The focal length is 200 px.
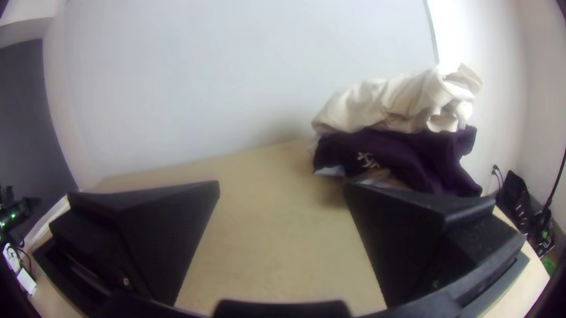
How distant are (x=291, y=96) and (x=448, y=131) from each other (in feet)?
1.695

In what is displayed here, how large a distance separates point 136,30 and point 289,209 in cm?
85.4

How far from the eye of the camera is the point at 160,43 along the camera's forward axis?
0.597 m

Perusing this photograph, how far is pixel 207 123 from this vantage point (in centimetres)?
70.3

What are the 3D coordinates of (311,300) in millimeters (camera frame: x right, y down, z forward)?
(28, 167, 152)

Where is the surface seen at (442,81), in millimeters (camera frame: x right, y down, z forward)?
(168, -57, 160)

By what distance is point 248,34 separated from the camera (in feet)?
1.929

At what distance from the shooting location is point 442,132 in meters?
0.187

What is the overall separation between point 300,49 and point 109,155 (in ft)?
3.547

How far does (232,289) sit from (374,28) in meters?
0.747

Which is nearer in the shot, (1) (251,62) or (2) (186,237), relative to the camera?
(2) (186,237)

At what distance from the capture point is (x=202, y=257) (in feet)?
0.764

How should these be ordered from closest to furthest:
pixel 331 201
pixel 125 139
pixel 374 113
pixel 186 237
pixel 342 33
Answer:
pixel 186 237 → pixel 374 113 → pixel 331 201 → pixel 342 33 → pixel 125 139

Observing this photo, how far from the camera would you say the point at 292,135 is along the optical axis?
70.3 centimetres

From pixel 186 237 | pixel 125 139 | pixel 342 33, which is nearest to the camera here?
pixel 186 237

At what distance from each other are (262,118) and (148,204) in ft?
2.103

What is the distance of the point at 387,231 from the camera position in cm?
6.4

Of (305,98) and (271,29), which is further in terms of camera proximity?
(305,98)

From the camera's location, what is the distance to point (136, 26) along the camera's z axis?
0.567m

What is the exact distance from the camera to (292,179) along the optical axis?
387 millimetres

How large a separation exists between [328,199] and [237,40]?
549 millimetres

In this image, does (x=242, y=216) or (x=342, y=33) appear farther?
(x=342, y=33)

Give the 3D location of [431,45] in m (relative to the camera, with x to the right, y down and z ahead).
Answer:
(0.549, -0.333, 0.549)
